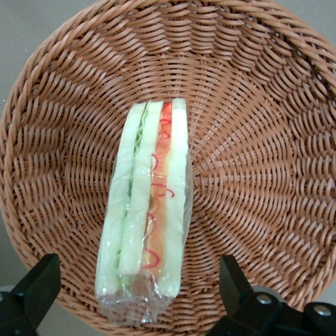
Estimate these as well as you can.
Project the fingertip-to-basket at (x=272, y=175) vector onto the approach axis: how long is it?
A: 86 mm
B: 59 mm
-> A
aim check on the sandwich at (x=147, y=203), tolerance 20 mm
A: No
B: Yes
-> A
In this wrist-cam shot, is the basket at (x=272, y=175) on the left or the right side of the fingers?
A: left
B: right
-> B
